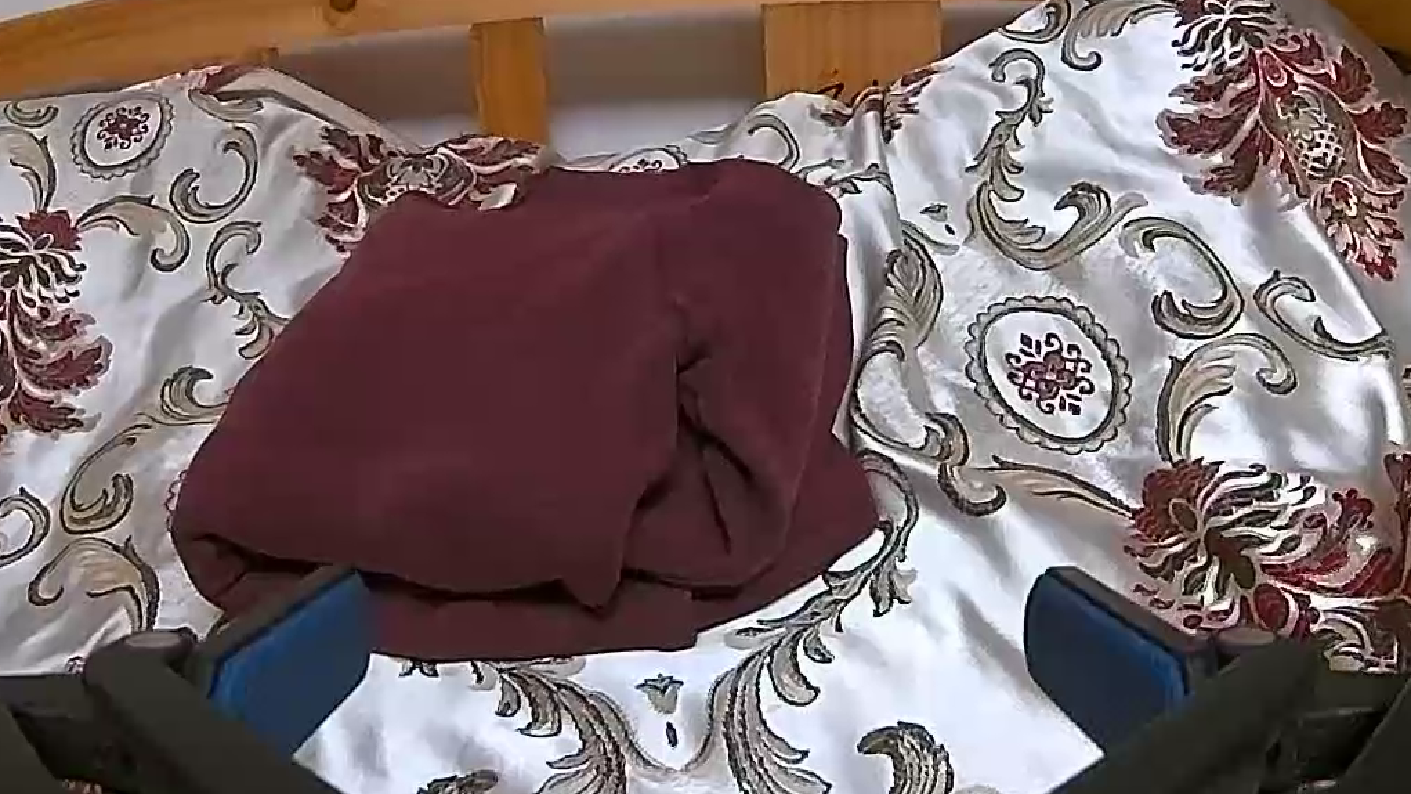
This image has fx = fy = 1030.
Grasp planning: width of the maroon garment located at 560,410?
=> 22.8 centimetres
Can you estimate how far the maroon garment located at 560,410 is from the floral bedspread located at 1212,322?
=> 25.6 centimetres
